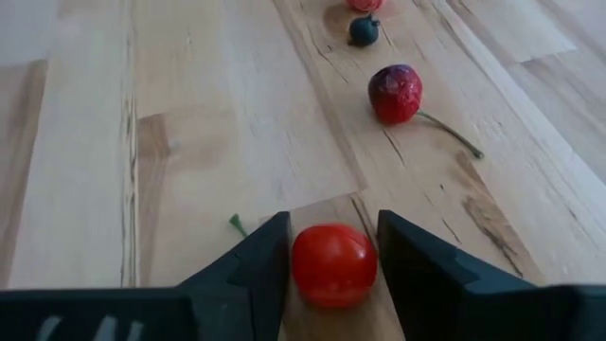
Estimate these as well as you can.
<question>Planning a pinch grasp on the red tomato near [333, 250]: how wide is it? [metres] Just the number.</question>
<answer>0.026</answer>
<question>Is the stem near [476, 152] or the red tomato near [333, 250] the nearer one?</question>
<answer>red tomato</answer>
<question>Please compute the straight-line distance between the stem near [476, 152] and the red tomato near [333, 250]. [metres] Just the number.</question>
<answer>0.078</answer>
